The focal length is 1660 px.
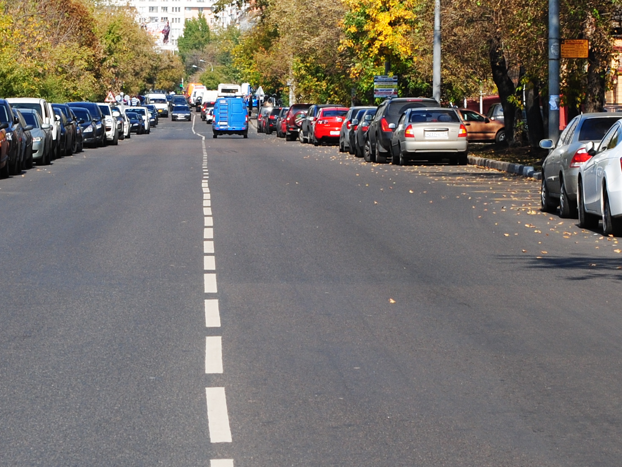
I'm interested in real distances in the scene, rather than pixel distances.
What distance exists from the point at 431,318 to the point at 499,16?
2931 centimetres

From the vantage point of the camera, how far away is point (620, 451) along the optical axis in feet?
26.0

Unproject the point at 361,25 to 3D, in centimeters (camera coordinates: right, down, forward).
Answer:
(216, -897, 7169)

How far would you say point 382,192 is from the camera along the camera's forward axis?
104 ft

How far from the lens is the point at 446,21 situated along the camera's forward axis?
183 feet

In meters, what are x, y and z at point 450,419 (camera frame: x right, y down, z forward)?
(0.71, 0.95, 8.67)

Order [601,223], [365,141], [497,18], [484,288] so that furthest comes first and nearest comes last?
1. [365,141]
2. [497,18]
3. [601,223]
4. [484,288]

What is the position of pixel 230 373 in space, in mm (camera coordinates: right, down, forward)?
(-486, 839, 10021)

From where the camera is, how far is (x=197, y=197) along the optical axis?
96.2 ft

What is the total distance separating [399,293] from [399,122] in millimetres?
32937

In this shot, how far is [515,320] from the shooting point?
42.2 ft

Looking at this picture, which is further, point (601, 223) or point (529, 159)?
point (529, 159)

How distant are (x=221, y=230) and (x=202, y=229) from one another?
261mm

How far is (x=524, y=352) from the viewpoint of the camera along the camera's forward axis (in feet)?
36.4

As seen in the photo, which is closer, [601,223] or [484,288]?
[484,288]

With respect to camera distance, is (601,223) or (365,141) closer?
(601,223)

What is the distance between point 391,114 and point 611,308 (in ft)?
117

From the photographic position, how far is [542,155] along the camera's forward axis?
1773 inches

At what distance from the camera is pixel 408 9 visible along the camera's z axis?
68.8 metres

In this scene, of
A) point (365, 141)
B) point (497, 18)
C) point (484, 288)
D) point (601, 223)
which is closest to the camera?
point (484, 288)

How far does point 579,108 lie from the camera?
50.7 metres

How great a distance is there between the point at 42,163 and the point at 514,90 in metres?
17.1

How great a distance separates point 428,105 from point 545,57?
686cm
